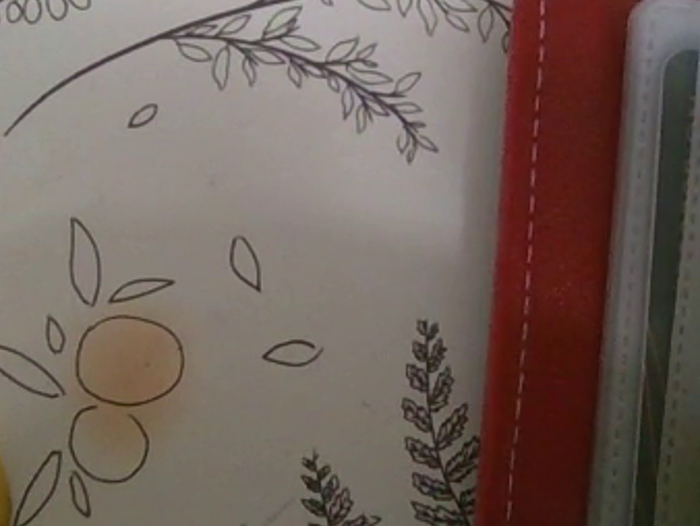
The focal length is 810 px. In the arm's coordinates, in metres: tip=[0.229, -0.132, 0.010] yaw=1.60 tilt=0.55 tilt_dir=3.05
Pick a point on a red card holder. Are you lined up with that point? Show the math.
Red card holder: at (572, 7)
Where the gripper would land: (392, 448)
Error right in the image ≈ 0.023 m
Error up in the image ≈ 0.052 m
Image right, in the arm's axes = (cos(yaw), sin(yaw)) = (cos(1.60), sin(1.60)) = (-0.029, 1.000)
Image up, in the arm's axes = (-sin(yaw), cos(yaw)) = (-1.000, -0.029)
Move = error right × image right + error up × image up = 0.023 × (-0.029, 1.000) + 0.052 × (-1.000, -0.029) = (-0.053, 0.021) m
New position = tip + move = (0.229, -0.132) + (-0.053, 0.021) = (0.176, -0.111) m
Distance to move = √((-0.053)² + 0.021²) = 0.057 m
Lined up (within 0.02 m)? 0.057 ≥ 0.02, so no
